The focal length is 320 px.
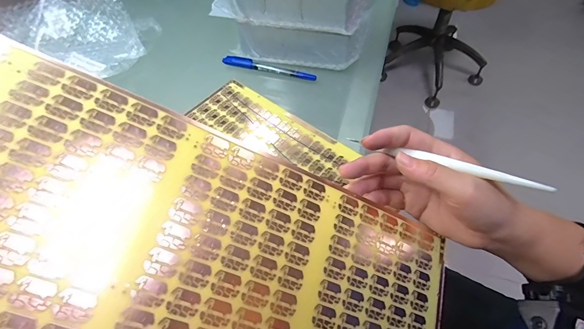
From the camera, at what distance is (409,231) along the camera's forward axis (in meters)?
0.276

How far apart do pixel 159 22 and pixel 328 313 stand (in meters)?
0.628

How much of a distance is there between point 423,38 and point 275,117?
115.8 cm

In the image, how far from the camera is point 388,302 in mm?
247

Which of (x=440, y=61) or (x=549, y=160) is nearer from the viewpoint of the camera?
(x=440, y=61)

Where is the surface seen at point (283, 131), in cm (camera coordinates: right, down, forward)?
(-1.0, -3.9, 37.9)

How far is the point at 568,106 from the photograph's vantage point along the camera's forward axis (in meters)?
1.372

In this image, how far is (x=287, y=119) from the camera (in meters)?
0.394

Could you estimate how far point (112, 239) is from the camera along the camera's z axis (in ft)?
0.619

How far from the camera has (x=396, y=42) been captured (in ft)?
4.875

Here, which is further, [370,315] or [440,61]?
[440,61]

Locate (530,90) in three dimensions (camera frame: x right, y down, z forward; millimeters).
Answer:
(1024, -316, 1357)

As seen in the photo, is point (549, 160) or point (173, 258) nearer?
point (173, 258)

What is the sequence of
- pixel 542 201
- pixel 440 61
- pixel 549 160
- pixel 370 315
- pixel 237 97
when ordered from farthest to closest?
1. pixel 542 201
2. pixel 549 160
3. pixel 440 61
4. pixel 237 97
5. pixel 370 315

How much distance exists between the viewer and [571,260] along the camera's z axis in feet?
0.836

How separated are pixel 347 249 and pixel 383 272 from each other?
3.7 centimetres

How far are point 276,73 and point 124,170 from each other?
0.284 meters

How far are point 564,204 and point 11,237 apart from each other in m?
2.386

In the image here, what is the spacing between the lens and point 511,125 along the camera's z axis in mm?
1460

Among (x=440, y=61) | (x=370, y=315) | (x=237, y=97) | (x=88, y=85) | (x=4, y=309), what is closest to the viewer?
(x=4, y=309)

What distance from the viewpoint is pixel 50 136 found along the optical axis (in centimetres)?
19.3

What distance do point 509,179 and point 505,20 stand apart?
1.336 metres

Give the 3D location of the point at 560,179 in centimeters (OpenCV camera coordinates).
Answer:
(143.9, 8.1, 169.0)
